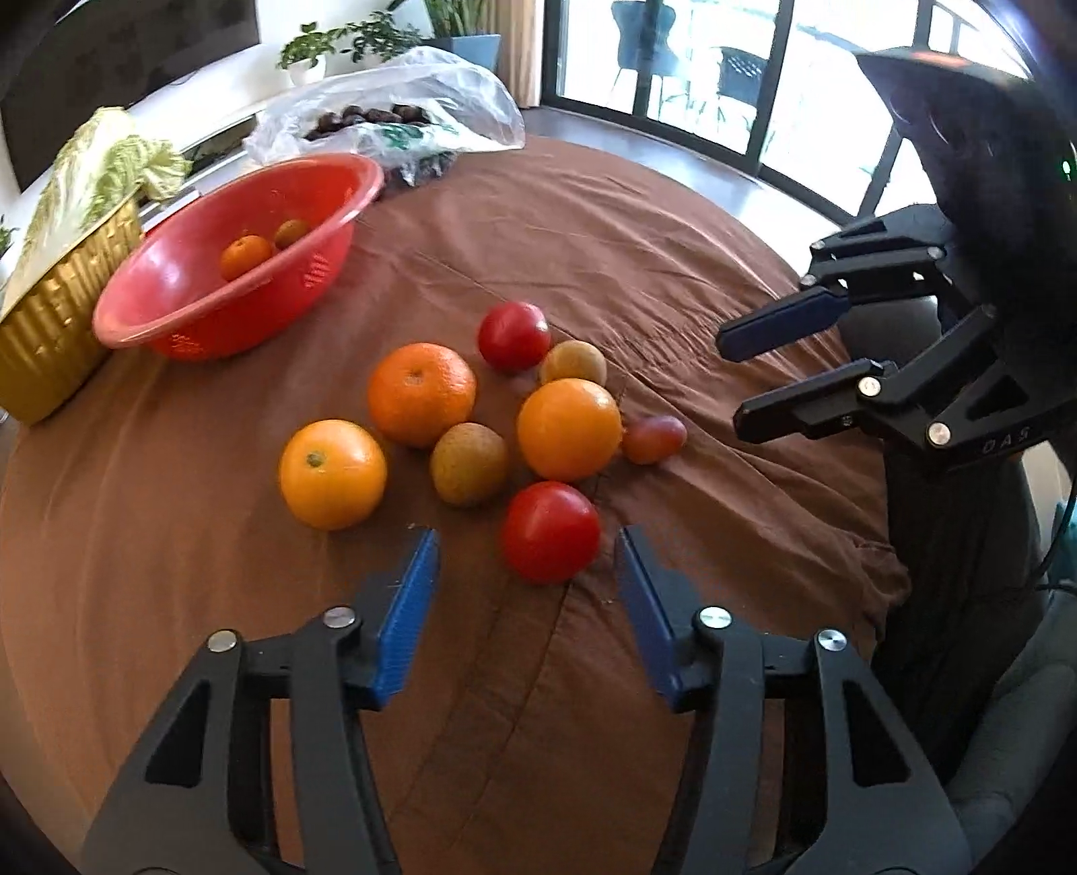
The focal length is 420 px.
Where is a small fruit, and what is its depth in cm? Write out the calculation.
Position in the image: (653, 439)
Opposite edges: (649, 417), (659, 463)
Size in the image = √((659 − 649)² + (463 − 417)²) = 47 px
True size ≈ 1.7 cm
Depth = focal length × true size ÷ size in the image = 420 × 1.7 ÷ 47 = 15.2 cm
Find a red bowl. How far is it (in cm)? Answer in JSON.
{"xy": [202, 317], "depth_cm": 13.8}
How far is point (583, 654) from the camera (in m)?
0.12
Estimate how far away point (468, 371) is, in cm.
15.1
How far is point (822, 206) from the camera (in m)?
1.45
